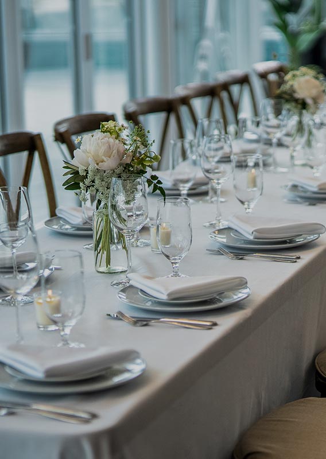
(1) Looking at the picture, what's the actual width of the stemmed wine glass located at (127, 213)?
A. 0.02 m
B. 0.17 m
C. 0.04 m
D. 0.08 m
Solution: D
(2) please estimate depth for the folded white napkin located at (185, 285)
A. 2.11 m
B. 1.05 m
Solution: A
(3) Length of the folded white napkin located at (185, 285) (longest side)?
A. 0.81 m
B. 1.52 m
C. 0.43 m
D. 0.23 m
Solution: D
(4) If you measured the white dinner plate located at (166, 307) with a tape, what would you get along its longest side?
A. 0.15 m
B. 0.25 m
Solution: B
(5) Tell me the width of the white flower bouquet located at (101, 172) in the real world.
A. 0.35 m
B. 0.22 m
Solution: B
